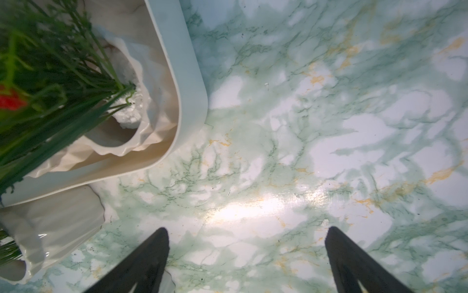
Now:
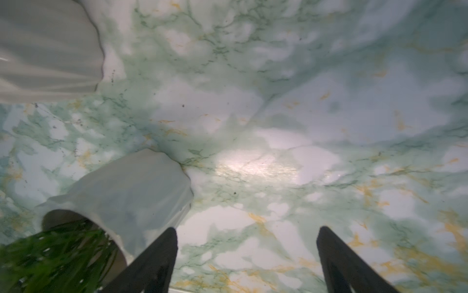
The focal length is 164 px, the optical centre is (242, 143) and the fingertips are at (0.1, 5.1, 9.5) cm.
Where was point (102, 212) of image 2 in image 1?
out of view
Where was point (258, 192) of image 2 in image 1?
[217, 276]
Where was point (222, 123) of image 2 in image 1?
[182, 236]
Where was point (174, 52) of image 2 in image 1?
[145, 202]
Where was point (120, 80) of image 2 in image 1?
[115, 221]
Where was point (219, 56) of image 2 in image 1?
[171, 201]
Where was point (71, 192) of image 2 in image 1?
out of view
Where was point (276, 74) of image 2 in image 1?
[205, 206]
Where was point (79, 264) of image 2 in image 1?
out of view
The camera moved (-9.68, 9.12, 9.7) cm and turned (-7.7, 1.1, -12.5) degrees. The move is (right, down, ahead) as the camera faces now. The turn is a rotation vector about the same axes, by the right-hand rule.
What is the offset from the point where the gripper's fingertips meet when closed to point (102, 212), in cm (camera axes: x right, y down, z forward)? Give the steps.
In image 1: out of view, so can't triangulate
Depth ≈ 11.1 cm
Right of the camera ≈ -9.6 cm
Down from the camera ≈ 4.4 cm
Offset = (right, down, depth) − fingertips = (-9.6, 4.4, 11.1) − (0.1, 5.1, 9.5) = (-9.7, -0.7, 1.6) cm
Between the fingers? no
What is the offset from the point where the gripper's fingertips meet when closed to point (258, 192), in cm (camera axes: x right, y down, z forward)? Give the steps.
In image 1: (217, 276)
Lens distortion: small
With the camera's turn undone = (217, 276) rotated by (7.7, -1.1, 12.5) degrees = (193, 236)
Disparity in x = 193 − 258 = -65 px
Pixels from centre = 193 − 242 = -49 px
Depth = (focal length × move right − pixels from centre × move ahead) / disparity = (164 × (-9.68) − (-49) × 9.7) / (-65) = (-1587.52 − (-475.3)) / (-65) = -1112.22 / (-65) = 17.1 cm
Right of the camera ≈ 1.7 cm
Down from the camera ≈ 4.8 cm
Offset = (right, down, depth) − fingertips = (1.7, 4.8, 17.1) − (0.1, 5.1, 9.5) = (1.6, -0.3, 7.6) cm
Between the fingers? no
